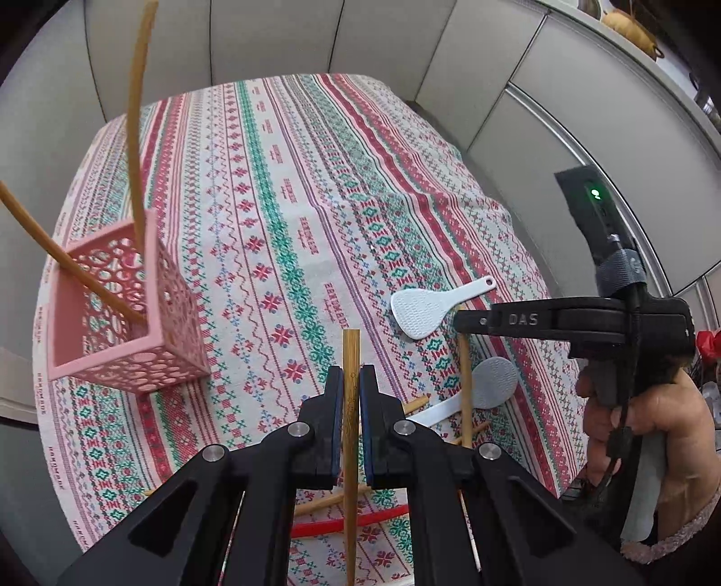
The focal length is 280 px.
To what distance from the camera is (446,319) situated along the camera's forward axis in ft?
0.796

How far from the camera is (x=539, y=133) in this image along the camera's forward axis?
1.731 feet

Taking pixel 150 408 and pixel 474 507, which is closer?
pixel 474 507

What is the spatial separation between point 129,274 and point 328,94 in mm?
438

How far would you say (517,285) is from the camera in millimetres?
279

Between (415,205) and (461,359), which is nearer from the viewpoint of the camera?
(461,359)

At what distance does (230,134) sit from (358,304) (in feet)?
0.970

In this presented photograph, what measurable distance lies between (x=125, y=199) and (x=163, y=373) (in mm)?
240

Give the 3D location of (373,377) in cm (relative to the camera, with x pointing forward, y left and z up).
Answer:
(10.9, -0.8, -2.9)

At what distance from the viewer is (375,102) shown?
1.292 ft

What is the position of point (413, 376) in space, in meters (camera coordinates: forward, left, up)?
(0.214, -0.049, -0.058)

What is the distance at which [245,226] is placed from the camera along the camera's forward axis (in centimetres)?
23.4

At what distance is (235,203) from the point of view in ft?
0.825

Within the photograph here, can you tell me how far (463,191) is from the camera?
32.2 centimetres

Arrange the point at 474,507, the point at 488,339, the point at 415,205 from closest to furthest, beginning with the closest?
the point at 474,507
the point at 488,339
the point at 415,205

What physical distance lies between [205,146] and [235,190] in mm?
110

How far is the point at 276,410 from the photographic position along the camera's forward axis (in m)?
0.183

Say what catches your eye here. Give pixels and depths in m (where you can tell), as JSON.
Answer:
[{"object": "patterned tablecloth", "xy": [280, 189], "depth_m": 0.270}, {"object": "red utensil", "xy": [323, 529], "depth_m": 0.148}, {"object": "bamboo chopstick", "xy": [350, 356], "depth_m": 0.119}, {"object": "pink perforated basket", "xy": [122, 311]}]
